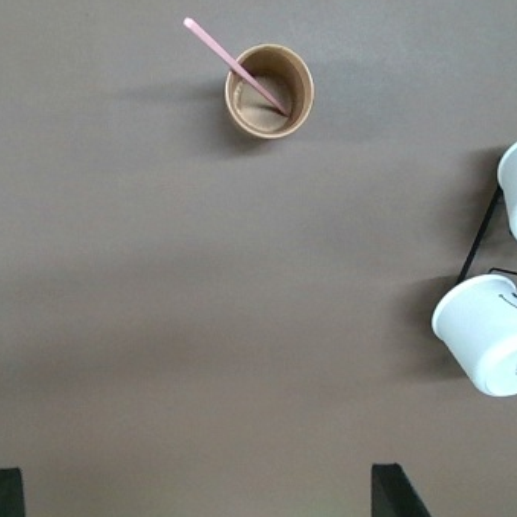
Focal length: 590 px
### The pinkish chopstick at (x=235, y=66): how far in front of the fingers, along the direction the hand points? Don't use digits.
thirty-nine centimetres

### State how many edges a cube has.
12 edges

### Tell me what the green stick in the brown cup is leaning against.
The stick is pink, not green; it leans on the cup's rim.

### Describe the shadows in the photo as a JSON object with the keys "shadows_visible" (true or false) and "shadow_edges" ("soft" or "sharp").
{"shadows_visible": true, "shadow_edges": "soft"}

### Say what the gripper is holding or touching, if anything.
The gripper isn't holding anything, as the space between its fingers is empty.

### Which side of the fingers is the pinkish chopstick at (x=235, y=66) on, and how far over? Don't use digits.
right one centimetre

